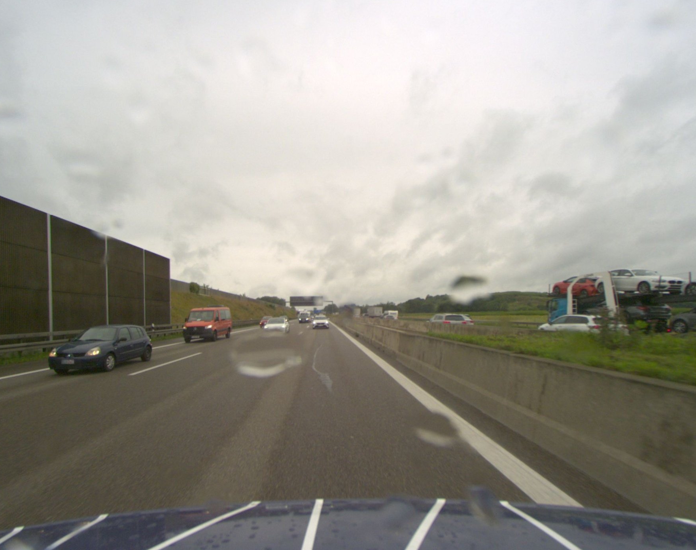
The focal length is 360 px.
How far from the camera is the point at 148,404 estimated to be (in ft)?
21.7

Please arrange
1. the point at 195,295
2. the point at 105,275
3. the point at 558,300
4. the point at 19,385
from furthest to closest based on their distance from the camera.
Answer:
the point at 195,295
the point at 558,300
the point at 105,275
the point at 19,385

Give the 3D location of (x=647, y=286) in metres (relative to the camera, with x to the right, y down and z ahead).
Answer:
(14.94, 0.76, 19.53)

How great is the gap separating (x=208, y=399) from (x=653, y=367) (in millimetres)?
7215

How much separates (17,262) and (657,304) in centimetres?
3084

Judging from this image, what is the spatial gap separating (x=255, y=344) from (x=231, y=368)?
9.61 m

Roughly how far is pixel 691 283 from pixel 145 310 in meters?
33.5

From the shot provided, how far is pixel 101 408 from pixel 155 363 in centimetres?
695

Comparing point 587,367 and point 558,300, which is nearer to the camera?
point 587,367

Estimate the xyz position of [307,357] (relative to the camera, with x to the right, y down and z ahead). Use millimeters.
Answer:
(-1654, 3210, 13568)

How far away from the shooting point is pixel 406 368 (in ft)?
32.6

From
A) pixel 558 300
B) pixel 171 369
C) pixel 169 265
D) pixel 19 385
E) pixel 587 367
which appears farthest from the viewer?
pixel 169 265

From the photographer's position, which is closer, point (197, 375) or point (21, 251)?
point (197, 375)

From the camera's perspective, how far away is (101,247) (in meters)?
22.2

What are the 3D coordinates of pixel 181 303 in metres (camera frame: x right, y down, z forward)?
(-25.36, 4.35, 52.29)

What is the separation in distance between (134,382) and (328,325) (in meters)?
32.9

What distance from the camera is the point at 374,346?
1629 centimetres

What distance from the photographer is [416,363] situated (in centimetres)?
908

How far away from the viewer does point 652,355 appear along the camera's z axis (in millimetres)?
4887

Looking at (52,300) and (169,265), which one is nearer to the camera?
(52,300)

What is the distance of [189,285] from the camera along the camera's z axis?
66143 mm

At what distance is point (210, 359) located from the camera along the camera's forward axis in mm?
13622

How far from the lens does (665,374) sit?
4.44 metres
